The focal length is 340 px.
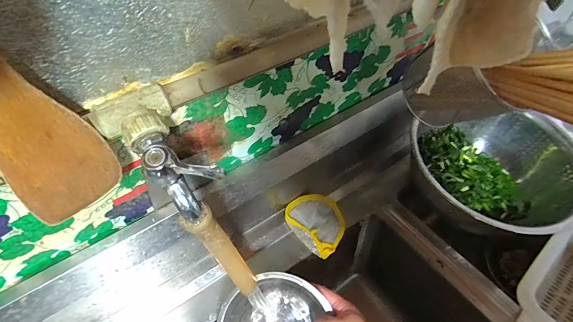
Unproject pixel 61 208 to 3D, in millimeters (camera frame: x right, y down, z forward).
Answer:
(-205, 44, 308)

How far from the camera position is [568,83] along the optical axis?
0.317 metres

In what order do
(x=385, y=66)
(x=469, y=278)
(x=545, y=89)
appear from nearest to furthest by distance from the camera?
(x=545, y=89) < (x=469, y=278) < (x=385, y=66)

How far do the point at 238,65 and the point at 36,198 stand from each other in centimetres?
22.0

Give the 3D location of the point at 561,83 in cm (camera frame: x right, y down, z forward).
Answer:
(26.1, -7.3, 32.1)

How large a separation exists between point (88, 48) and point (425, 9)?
0.266 m

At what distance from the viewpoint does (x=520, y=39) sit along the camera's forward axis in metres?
0.221

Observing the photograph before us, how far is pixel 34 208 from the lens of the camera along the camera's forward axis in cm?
29.4

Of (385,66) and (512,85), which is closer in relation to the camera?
(512,85)

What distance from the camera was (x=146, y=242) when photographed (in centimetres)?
46.1

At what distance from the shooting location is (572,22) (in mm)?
668

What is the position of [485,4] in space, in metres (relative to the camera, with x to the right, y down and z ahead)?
(0.135, -0.106, 0.229)

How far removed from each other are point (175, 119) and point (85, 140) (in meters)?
0.107

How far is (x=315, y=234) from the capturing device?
544 millimetres

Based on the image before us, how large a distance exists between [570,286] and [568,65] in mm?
368

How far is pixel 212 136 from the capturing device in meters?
0.436

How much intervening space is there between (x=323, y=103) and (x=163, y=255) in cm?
32.8

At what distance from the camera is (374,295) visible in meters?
0.700

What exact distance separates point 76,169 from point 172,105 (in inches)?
4.03

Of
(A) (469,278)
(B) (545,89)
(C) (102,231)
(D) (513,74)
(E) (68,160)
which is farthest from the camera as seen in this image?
(A) (469,278)

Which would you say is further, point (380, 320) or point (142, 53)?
point (380, 320)

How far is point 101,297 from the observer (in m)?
0.444
